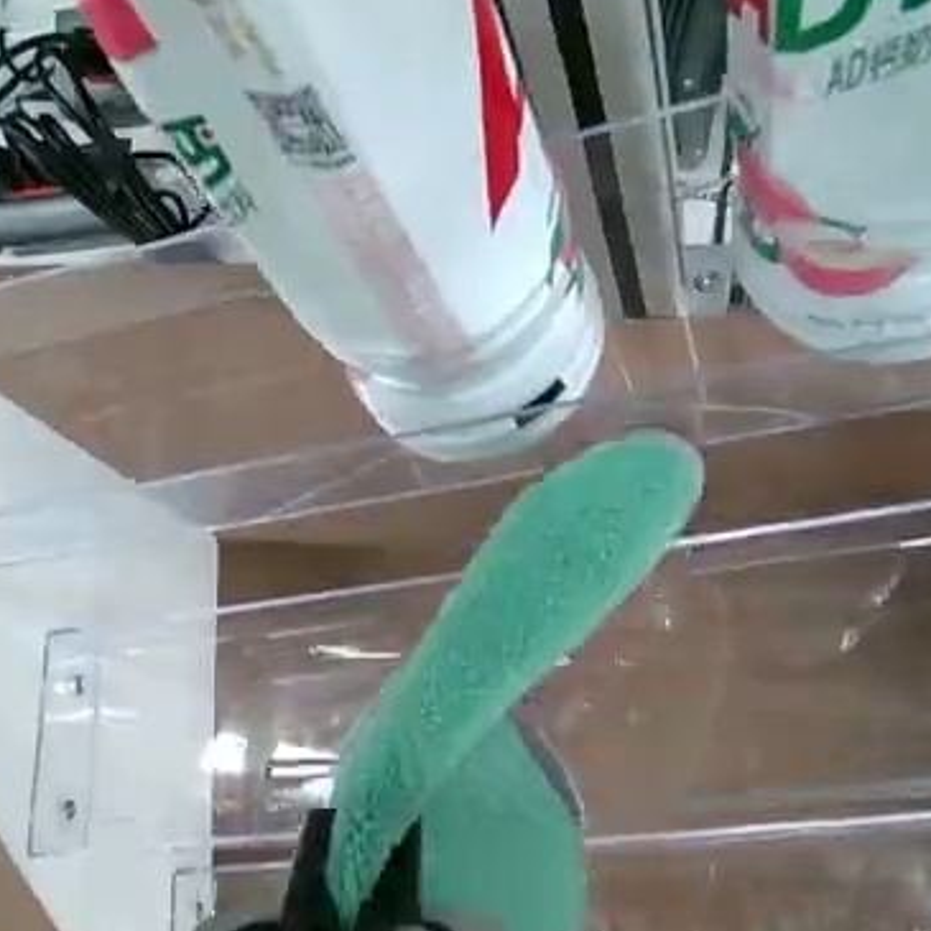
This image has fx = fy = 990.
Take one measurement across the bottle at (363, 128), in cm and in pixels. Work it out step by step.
Real size ≈ 5.4 cm
Opposite edges: (214, 203), (508, 56)
Size in the image = sqrt((508 - 214)^2 + (203 - 56)^2) = 329 px
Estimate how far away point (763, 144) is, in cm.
18.1
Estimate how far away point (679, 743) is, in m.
0.395
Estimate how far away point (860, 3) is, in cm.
14.0
